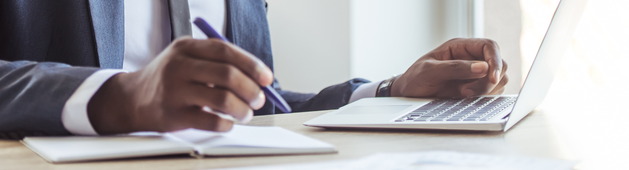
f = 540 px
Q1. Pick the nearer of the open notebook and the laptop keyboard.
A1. the open notebook

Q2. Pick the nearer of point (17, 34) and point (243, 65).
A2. point (243, 65)

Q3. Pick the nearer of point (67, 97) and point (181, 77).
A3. point (181, 77)

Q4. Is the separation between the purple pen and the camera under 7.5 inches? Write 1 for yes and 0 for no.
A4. 0

